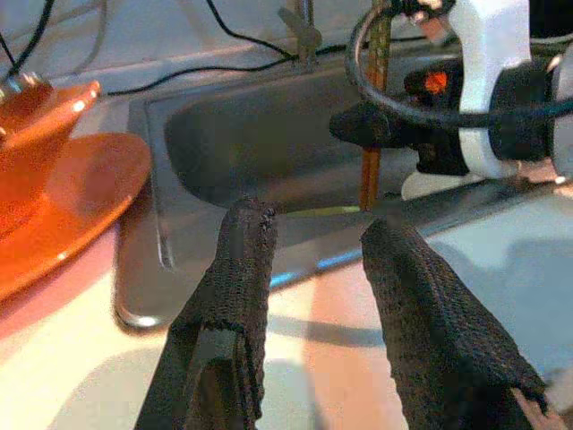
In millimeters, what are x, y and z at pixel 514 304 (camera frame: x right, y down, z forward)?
(87, 34, 137)

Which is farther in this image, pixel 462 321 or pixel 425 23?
pixel 425 23

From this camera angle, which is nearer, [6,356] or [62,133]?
[6,356]

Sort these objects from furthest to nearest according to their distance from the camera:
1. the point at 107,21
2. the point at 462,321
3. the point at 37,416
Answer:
the point at 107,21 → the point at 37,416 → the point at 462,321

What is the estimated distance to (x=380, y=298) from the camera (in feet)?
0.298

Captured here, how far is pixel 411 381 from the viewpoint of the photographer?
0.233ft

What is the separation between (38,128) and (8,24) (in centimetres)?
39.4

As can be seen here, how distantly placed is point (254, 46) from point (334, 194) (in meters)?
0.258

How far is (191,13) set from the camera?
50.4cm

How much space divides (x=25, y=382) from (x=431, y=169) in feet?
0.738

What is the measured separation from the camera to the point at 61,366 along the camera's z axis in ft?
0.432

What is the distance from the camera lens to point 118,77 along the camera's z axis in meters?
0.506

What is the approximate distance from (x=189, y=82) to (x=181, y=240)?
16.38 inches

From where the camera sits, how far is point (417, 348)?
6.8 centimetres

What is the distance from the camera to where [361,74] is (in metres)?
0.134

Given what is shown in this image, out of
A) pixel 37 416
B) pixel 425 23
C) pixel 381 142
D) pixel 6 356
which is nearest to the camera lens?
pixel 37 416

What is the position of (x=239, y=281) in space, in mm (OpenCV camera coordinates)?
(-10, 13, 71)

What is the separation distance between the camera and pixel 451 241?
168 mm

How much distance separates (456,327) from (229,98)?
1.535 ft

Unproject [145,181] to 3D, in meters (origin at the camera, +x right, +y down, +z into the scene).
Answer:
(-0.096, -0.023, 0.241)

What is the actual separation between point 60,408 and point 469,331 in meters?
0.128

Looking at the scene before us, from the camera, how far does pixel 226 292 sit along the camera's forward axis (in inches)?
2.68

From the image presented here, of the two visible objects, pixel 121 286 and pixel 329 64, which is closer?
pixel 121 286
